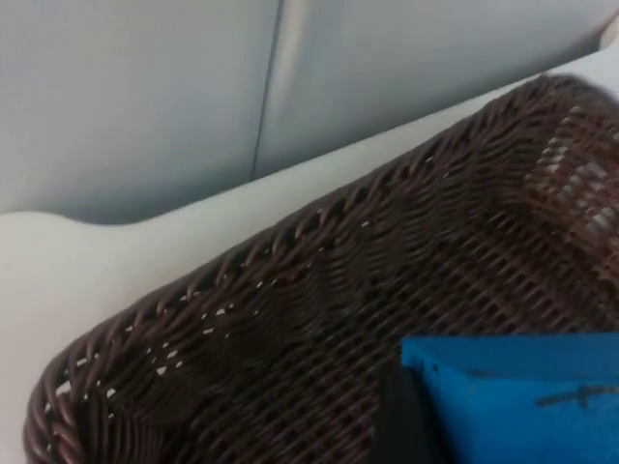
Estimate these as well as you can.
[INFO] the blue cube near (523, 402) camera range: 85 millimetres
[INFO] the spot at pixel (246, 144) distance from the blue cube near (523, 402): 265 millimetres
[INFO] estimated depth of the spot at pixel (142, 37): 225 millimetres
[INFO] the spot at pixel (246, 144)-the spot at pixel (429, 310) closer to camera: The spot at pixel (429, 310)
